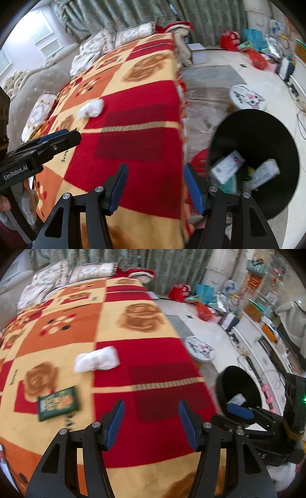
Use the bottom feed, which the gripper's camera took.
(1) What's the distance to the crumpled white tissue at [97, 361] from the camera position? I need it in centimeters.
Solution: 19.8 cm.
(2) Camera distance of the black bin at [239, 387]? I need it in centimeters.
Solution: 35.4 cm.
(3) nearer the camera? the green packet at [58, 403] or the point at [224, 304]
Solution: The green packet at [58, 403].
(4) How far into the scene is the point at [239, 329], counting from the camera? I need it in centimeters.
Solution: 125.5 cm.
